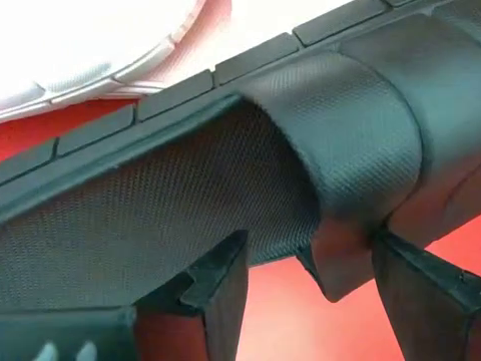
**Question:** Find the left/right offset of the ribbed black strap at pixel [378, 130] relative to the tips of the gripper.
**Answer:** right by 15 millimeters

